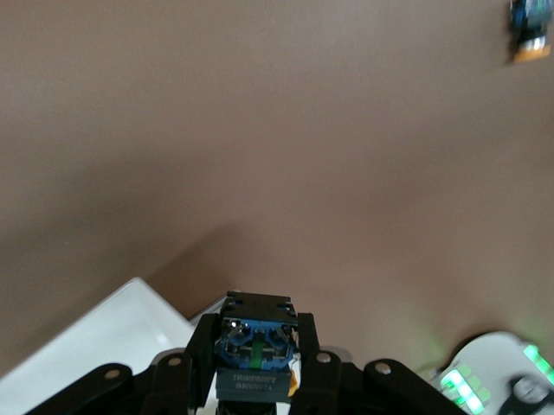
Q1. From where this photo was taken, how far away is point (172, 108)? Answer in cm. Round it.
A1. 43 cm

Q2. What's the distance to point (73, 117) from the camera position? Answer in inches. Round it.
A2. 17 in

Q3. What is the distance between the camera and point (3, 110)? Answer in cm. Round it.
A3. 41 cm

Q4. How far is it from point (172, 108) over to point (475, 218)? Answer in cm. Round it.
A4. 49 cm

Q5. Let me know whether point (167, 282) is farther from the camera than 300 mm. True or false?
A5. true

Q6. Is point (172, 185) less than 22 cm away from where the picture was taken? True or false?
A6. false

